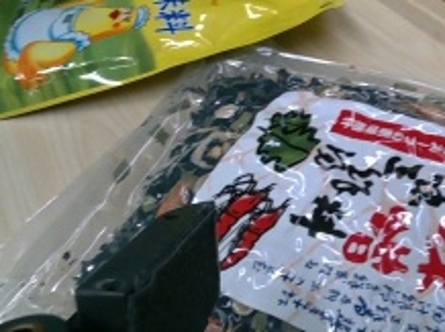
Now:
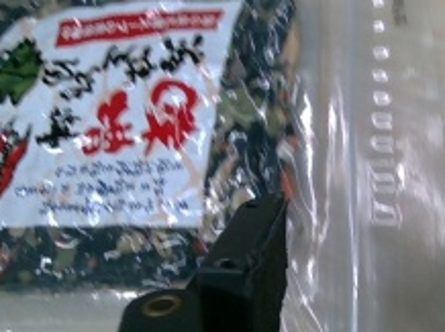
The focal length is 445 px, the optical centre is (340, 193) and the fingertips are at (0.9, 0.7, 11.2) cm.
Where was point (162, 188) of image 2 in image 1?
out of view
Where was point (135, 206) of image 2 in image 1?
out of view
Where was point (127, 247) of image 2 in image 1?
out of view
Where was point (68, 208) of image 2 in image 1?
[312, 311]
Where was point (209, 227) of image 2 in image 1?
out of view
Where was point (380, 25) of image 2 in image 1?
out of view
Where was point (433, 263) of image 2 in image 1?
out of view
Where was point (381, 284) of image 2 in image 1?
out of view
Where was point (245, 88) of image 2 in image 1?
out of view
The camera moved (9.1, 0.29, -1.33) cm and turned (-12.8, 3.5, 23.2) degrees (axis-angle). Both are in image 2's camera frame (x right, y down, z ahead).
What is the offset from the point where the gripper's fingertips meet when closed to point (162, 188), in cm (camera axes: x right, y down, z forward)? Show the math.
Same point in image 1: out of view, so can't triangulate
Depth ≈ 15.4 cm
Right of the camera = (x - centre x) × depth / focal length = (162 - 340) × 15.4 / 445 = -6.2 cm
Down from the camera = (y - centre y) × depth / focal length = (188 - 193) × 15.4 / 445 = -0.2 cm
From the fingertips = (right, down, depth) - fingertips = (-6.2, -0.2, 15.4) - (0.9, 0.7, 11.2) = (-7.1, -0.9, 4.2) cm
Would the fingertips close on that exact spot? no
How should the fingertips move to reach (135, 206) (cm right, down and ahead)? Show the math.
Same point in image 1: out of view, so can't triangulate
Depth ≈ 15.4 cm
Right of the camera = (x - centre x) × depth / focal length = (135 - 340) × 15.4 / 445 = -7.1 cm
Down from the camera = (y - centre y) × depth / focal length = (206 - 193) × 15.4 / 445 = 0.4 cm
From the fingertips = (right, down, depth) - fingertips = (-7.1, 0.4, 15.4) - (0.9, 0.7, 11.2) = (-8.0, -0.3, 4.2) cm
Would the fingertips close on that exact spot? no
